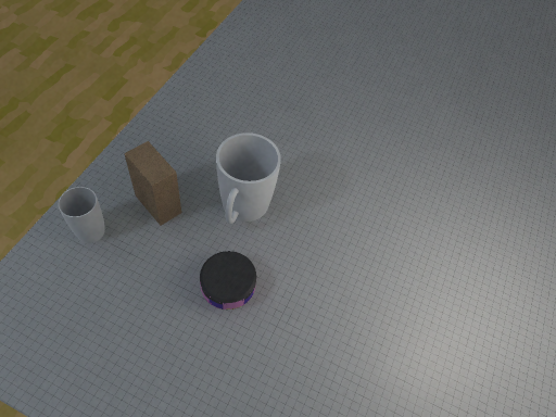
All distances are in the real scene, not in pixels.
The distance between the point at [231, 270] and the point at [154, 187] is 16.8 centimeters.
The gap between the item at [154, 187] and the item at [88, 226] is 6.5 centimeters.
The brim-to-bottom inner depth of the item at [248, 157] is 11.9 centimeters.
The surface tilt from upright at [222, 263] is 90°.
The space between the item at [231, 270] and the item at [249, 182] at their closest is 4.5 centimeters.
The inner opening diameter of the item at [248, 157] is 9.0 centimeters.
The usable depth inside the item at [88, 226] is 8.3 centimeters.
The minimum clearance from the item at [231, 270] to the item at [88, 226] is 17.2 centimeters.
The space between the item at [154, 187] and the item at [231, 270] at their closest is 10.9 centimeters.
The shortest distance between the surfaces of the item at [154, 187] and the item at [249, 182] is 6.1 centimeters.
